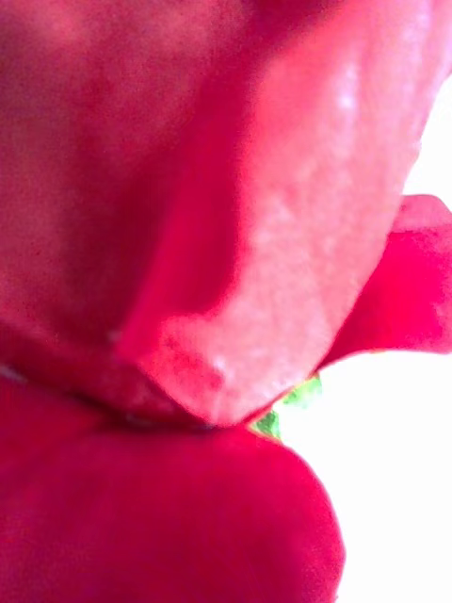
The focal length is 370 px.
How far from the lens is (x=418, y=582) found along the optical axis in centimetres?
21.8

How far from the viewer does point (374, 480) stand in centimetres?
18.4

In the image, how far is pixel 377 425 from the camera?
0.173 meters

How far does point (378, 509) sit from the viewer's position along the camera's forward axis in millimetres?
192

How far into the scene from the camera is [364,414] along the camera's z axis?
6.67 inches

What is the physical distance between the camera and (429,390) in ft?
0.558

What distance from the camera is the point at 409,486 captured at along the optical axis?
0.189 m

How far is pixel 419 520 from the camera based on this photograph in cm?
19.9

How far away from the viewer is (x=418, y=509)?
0.196 metres
